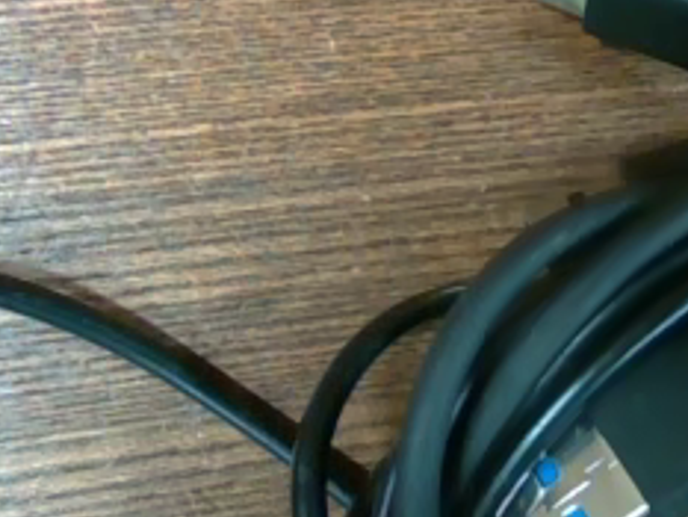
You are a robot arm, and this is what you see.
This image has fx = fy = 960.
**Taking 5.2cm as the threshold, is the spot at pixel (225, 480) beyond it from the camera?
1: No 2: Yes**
2

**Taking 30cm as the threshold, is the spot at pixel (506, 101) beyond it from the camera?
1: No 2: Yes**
1

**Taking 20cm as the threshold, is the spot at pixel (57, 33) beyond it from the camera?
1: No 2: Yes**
1

